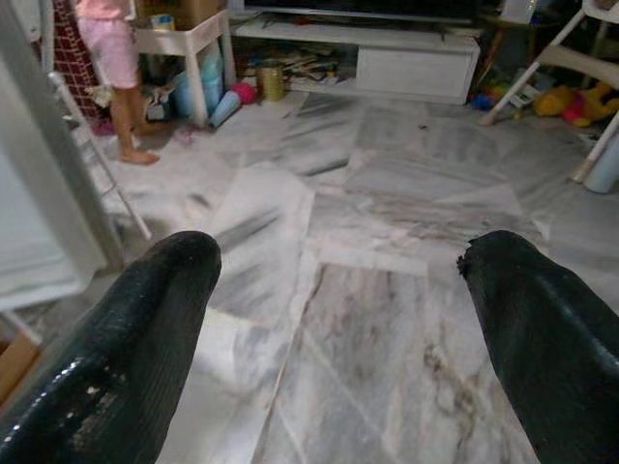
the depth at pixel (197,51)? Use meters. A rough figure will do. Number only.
1.61

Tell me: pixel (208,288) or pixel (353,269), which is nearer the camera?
pixel (208,288)

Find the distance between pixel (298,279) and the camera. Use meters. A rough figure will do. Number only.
1.09

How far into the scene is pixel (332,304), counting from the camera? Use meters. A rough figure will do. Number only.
1.03

